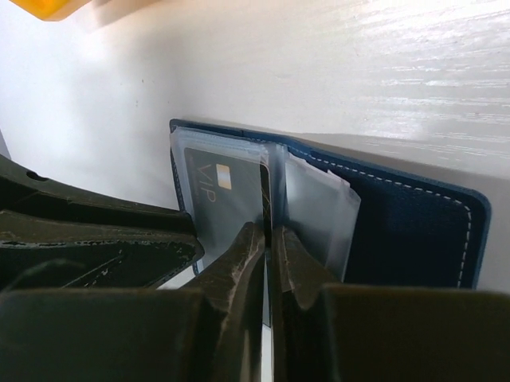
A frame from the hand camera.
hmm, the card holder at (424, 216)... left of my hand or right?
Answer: It's right for the card holder at (424, 216).
